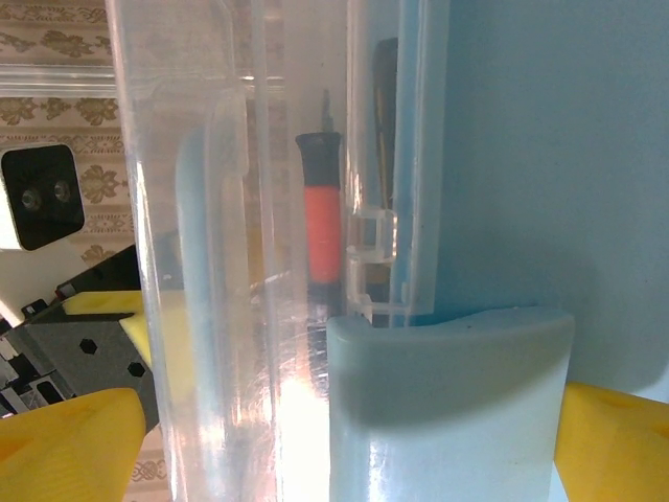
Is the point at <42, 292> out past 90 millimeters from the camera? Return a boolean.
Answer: True
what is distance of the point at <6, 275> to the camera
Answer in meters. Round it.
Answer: Approximately 0.17 meters.
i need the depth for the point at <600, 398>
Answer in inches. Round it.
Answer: Approximately 3 inches.
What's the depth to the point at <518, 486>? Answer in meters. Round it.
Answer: Approximately 0.09 meters.
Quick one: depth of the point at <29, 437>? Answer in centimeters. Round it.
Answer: Approximately 7 centimeters.
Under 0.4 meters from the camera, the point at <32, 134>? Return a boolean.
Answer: False
